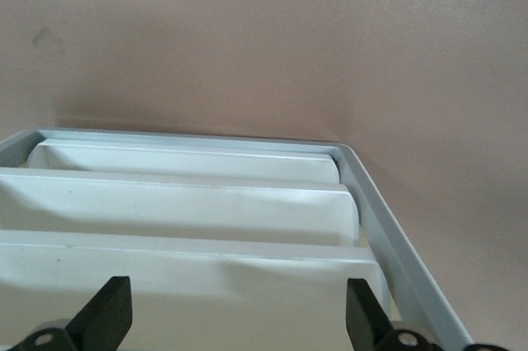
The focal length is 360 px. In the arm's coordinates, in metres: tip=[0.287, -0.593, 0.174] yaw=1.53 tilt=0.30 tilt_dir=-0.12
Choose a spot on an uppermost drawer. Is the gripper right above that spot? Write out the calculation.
Uppermost drawer: at (195, 292)
Where the gripper would land: (243, 260)
Offset right in the image: about -0.026 m
Offset up in the image: about -0.020 m
Image right, in the arm's axes = (cos(yaw), sin(yaw)) = (cos(1.53), sin(1.53)) = (0.041, 0.999)
Image up, in the arm's axes = (-sin(yaw), cos(yaw)) = (-0.999, 0.041)
Move = offset right * image right + offset up * image up = -0.026 * (0.041, 0.999) + (-0.020) * (-0.999, 0.041) = (0.019, -0.027) m
Goal = tip + move = (0.287, -0.593) + (0.019, -0.027) = (0.306, -0.620) m
Distance to move = sqrt(0.019^2 + (-0.027)^2) = 0.033 m
Lined up (within 0.02 m)? 0.033 >= 0.02, so no
